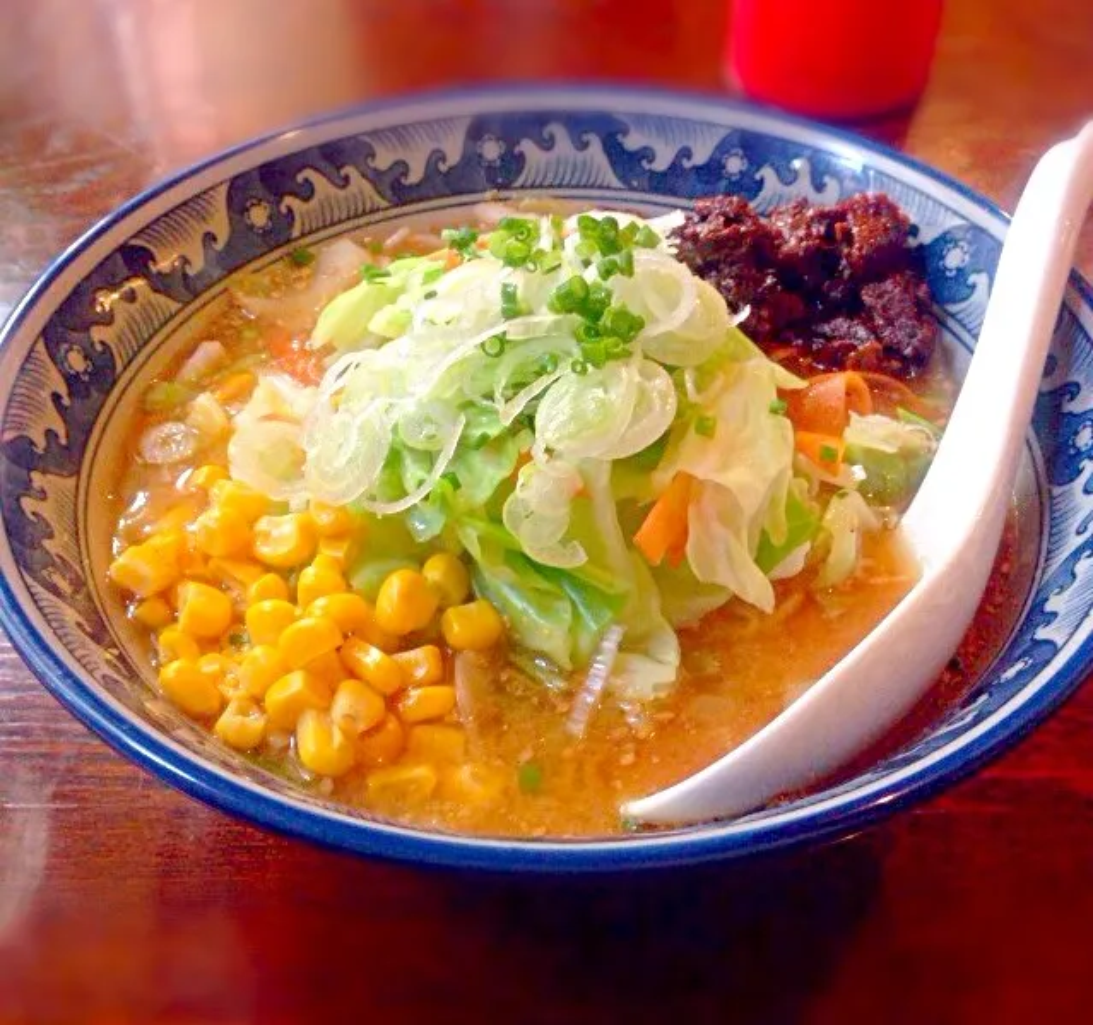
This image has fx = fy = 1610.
The ground meat topping at x=820, y=279: how much farther than the orange carrot slice at x=667, y=524?
5.9 cm
The spot at x=112, y=260 — depth?
30.3 cm
What is the distance between the camera and the yellow corn kernel at x=149, y=565?
27.2 cm
I need to know: is the spot at x=594, y=336 over 60 cm from the camera? Reply YES or NO.
NO
The orange carrot slice at x=667, y=524 to the ground meat topping at x=820, y=279, how far?
8.4 cm
For this image, determine the depth of the spot at x=758, y=681.
27.0 cm
Give me the depth of the spot at x=224, y=288.
33.0 cm
How far is the yellow corn kernel at x=149, y=565 from the spot at x=594, y=336?
8.4 cm
